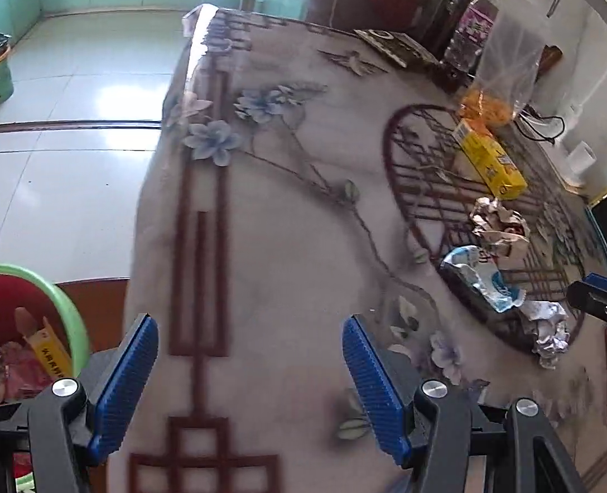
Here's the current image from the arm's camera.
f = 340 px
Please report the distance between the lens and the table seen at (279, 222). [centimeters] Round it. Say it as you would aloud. thirty centimetres
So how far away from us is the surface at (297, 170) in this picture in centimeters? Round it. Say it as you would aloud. thirty-four centimetres
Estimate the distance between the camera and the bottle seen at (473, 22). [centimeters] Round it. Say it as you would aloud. forty-six centimetres
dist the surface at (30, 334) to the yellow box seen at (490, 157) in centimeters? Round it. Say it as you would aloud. sixty-seven centimetres
